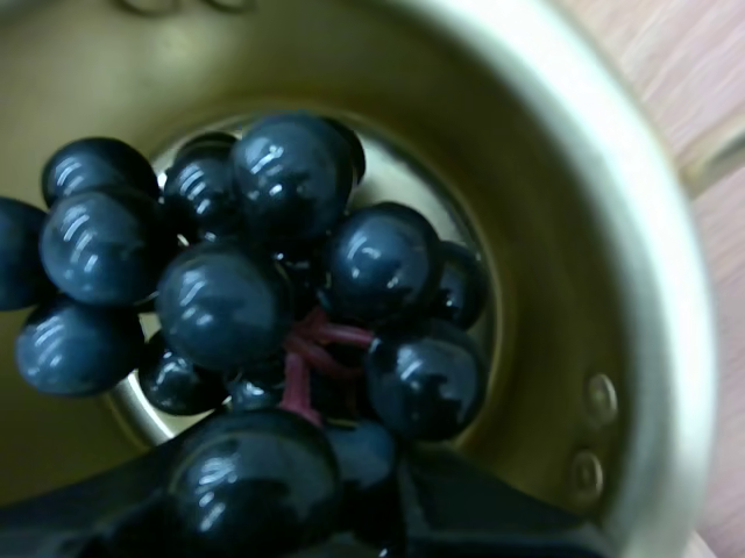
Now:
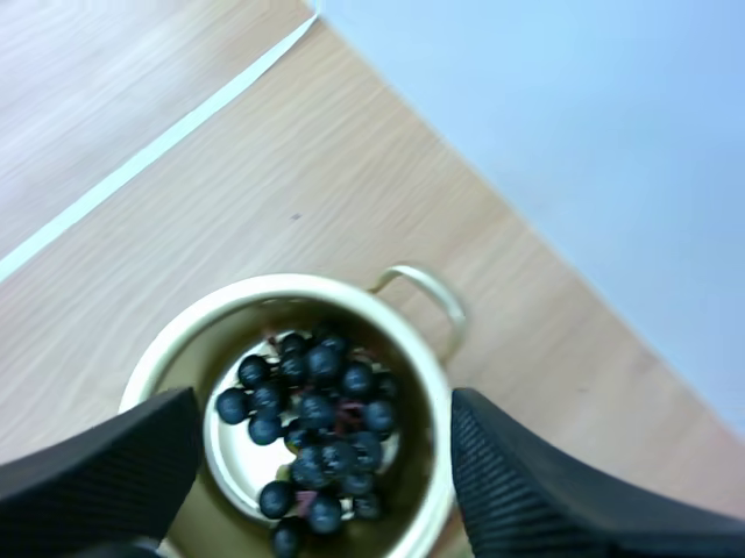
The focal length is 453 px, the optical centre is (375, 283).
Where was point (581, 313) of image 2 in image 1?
out of view
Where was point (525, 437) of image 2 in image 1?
on the gripper
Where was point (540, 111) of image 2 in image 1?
out of view
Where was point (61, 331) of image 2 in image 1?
out of view
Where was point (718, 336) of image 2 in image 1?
out of view
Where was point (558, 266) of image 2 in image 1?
out of view
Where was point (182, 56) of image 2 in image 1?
out of view
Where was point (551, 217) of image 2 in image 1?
out of view
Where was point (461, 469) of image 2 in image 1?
on the gripper
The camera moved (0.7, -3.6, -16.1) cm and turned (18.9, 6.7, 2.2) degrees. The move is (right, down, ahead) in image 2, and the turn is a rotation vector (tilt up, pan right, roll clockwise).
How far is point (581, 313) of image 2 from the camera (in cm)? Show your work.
In image 1: out of view, so can't triangulate
Estimated depth: about 30.5 cm
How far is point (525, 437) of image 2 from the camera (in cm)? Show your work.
In image 1: it moves with the camera, so can't triangulate
Estimated depth: about 8.6 cm
